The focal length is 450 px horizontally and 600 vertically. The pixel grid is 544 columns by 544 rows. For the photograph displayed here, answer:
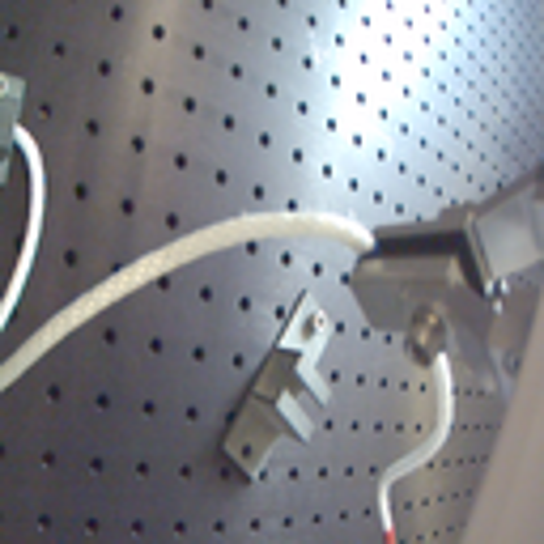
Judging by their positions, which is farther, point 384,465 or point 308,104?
point 384,465

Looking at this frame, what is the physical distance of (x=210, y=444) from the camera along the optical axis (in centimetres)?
23.6

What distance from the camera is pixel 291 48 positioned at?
268 mm

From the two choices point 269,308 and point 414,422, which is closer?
point 269,308

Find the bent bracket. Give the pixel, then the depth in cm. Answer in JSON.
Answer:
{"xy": [286, 397], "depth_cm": 23.1}

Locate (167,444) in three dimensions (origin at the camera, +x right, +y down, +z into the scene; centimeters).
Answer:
(-5.6, 6.6, 22.1)

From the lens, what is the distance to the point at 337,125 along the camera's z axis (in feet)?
0.953

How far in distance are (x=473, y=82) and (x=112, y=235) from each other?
36.1cm

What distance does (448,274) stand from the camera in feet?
0.337

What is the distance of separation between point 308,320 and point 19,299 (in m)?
0.163

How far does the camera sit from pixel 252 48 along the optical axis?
0.827 feet

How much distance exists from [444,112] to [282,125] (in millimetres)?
180

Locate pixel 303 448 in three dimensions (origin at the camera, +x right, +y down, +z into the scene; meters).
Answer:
(0.017, 0.082, 0.273)

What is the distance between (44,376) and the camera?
0.610 ft

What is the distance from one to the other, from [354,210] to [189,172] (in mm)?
121

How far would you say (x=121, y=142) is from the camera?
0.208m

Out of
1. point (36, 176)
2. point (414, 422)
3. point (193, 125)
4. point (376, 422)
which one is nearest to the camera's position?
point (36, 176)

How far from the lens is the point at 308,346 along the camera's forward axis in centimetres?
27.1
